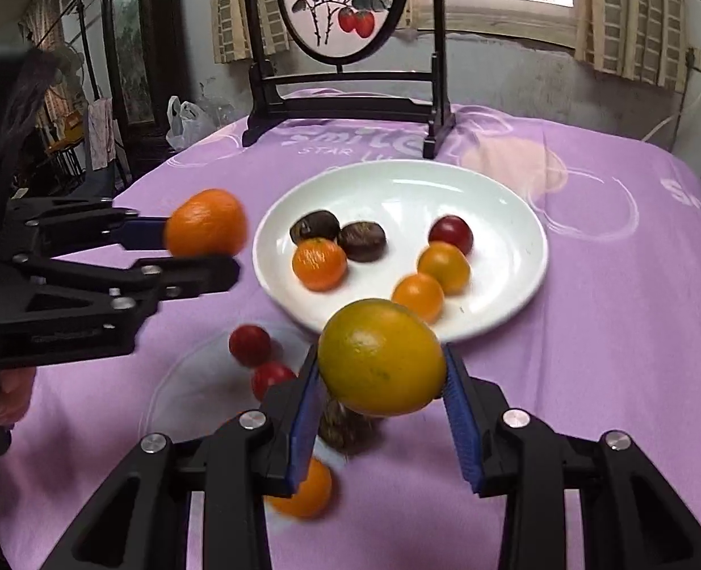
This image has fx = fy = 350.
Prompt: What distance is the purple cloth at <646, 349> from the camera at?
A) 19cm
B) 27cm
C) 39cm
Response: A) 19cm

Prompt: Estimate how far from the lens the spot at pixel <418, 275> is.
A) 9cm
B) 14cm
C) 24cm
D) 5cm
Response: C) 24cm

Prompt: Which one's nearer, the spot at pixel <564, 249> or the spot at pixel <370, 170>?
A) the spot at pixel <564, 249>
B) the spot at pixel <370, 170>
Response: A) the spot at pixel <564, 249>

